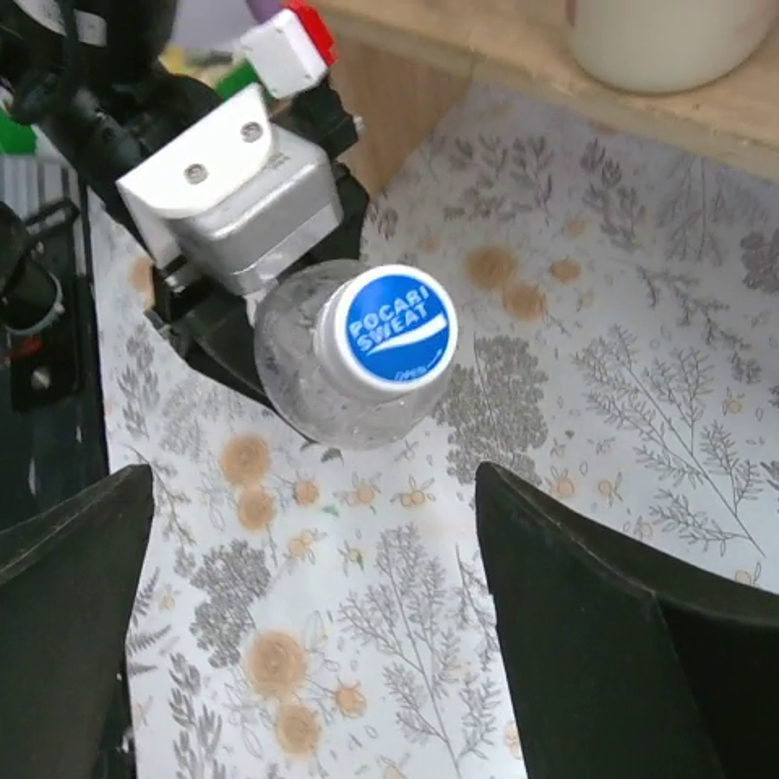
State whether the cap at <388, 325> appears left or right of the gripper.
right
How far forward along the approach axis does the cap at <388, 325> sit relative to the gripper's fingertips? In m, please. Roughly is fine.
0.02 m
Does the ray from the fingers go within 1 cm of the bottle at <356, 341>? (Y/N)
N
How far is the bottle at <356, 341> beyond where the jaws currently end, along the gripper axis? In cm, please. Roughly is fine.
2 cm
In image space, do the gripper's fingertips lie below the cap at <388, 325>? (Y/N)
Y
